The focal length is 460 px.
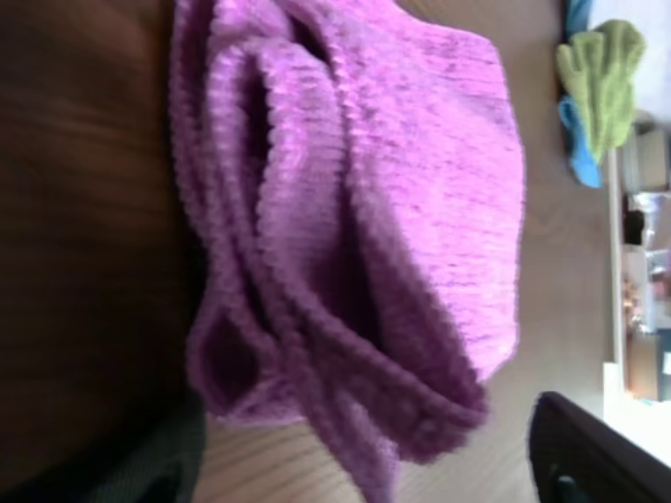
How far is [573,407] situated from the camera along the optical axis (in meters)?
0.08

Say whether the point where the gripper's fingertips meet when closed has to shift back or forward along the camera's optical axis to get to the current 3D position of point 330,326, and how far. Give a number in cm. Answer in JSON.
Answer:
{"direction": "back", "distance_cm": 1.8}

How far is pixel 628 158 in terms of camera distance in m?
1.15

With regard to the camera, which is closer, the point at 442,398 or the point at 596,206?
the point at 442,398

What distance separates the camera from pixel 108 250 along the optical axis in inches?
3.42

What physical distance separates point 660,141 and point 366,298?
1.35 meters

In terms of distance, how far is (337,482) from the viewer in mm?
142

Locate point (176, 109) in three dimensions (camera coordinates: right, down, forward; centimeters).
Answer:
(-3.2, -2.9, 9.5)

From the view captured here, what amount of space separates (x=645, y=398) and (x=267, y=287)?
1335mm

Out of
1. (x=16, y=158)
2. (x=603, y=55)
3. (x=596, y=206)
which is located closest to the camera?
(x=16, y=158)

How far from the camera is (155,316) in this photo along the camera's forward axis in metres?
0.09

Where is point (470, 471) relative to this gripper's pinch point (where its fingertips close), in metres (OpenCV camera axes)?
(0.067, 0.083, 0.141)

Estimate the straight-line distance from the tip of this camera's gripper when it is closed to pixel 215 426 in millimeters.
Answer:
34

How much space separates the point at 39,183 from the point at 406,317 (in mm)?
67

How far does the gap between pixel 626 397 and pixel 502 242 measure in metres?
1.26

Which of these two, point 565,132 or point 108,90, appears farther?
point 565,132

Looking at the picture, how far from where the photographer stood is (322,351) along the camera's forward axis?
0.08 metres

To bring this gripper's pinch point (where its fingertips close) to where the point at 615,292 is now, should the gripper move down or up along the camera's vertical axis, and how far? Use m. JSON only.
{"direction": "down", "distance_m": 0.063}

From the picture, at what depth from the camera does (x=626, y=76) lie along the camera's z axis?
1.564ft

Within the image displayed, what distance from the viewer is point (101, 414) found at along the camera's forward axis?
0.279 feet

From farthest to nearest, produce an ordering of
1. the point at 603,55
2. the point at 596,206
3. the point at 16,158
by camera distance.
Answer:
the point at 596,206
the point at 603,55
the point at 16,158

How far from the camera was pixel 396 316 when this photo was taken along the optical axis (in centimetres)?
8.4

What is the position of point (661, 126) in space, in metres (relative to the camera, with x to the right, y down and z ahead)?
(0.884, -0.339, 1.171)

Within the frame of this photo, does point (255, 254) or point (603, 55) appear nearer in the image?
point (255, 254)

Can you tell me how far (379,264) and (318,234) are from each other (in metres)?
0.01

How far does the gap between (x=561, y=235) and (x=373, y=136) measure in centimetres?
44.1

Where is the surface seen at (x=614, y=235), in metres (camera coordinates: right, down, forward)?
(0.665, -0.038, 1.040)
